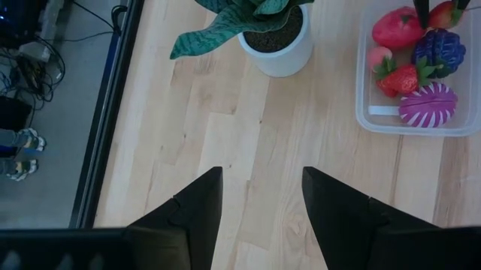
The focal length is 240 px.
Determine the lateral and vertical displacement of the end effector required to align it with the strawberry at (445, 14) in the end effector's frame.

22.4cm right and 9.4cm up

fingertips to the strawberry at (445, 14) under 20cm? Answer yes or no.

no

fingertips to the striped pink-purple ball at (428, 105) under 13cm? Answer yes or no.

no

